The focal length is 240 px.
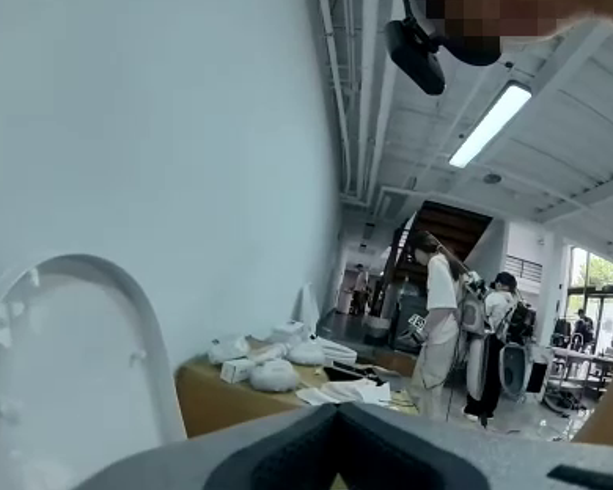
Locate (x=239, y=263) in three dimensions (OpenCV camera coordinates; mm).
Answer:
(-303, 77, 1067)

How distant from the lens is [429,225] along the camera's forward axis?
381.7 cm

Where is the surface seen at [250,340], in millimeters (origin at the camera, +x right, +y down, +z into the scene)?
(-302, 493, 1176)

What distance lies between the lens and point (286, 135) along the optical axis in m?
1.336

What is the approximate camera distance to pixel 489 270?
319.1 cm

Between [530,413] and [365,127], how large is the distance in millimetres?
3978

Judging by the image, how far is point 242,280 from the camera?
43.79 inches

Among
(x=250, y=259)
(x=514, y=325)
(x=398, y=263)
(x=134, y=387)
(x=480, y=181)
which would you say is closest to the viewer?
(x=134, y=387)

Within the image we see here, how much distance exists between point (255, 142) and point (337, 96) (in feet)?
3.961

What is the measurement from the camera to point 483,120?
5.187 ft

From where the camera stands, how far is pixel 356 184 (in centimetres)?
350.4

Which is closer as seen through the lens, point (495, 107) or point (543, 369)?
point (495, 107)

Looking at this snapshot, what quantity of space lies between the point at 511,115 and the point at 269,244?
2.042m

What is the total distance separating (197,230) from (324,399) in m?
0.675

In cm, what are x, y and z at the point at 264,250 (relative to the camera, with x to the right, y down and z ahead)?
(-23.1, 2.8, 132.0)

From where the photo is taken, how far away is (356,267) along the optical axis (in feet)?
13.579

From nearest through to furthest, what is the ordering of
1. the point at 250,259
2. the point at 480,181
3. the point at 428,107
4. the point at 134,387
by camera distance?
the point at 134,387 < the point at 250,259 < the point at 428,107 < the point at 480,181

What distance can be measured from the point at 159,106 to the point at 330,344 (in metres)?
2.284

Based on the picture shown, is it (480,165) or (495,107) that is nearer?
(495,107)

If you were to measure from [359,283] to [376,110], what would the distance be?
2744 millimetres

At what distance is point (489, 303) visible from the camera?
5.996ft

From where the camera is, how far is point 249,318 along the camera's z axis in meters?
1.234

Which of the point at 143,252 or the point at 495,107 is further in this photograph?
the point at 495,107
